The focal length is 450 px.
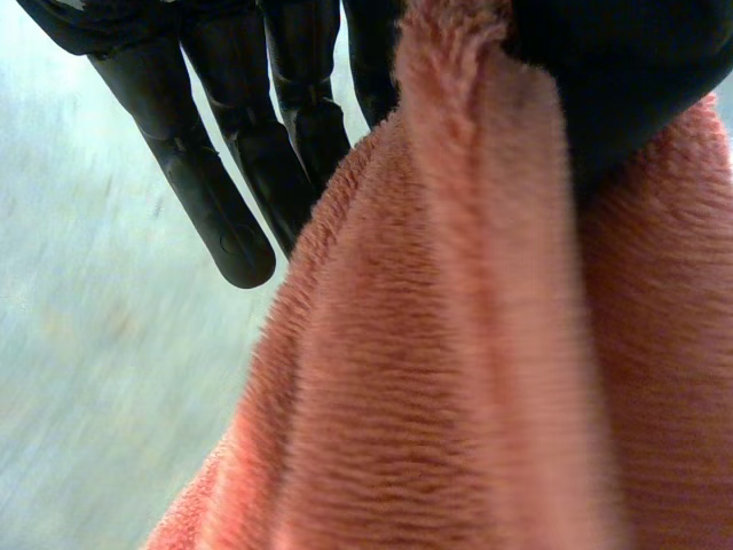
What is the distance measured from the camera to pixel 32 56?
0.536 m

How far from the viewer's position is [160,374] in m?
0.510

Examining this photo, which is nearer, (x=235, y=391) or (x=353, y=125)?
(x=235, y=391)

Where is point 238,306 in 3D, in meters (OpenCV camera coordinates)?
(-0.157, 0.034, 0.549)

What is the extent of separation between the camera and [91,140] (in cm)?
53.7

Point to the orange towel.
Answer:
[458, 379]

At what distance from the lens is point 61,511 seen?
460 millimetres

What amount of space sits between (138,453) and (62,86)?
443 mm

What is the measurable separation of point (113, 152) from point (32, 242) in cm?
13.7

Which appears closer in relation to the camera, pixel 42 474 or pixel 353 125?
pixel 42 474

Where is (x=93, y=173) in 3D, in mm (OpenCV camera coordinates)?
(-326, -125, 530)

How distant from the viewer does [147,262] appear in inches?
20.81

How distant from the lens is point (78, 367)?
488 mm

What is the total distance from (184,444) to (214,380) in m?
0.075

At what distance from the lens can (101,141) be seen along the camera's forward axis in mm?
540

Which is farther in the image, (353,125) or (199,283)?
(353,125)

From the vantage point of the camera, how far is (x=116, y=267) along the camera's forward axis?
0.518 metres

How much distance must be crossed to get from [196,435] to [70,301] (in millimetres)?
206
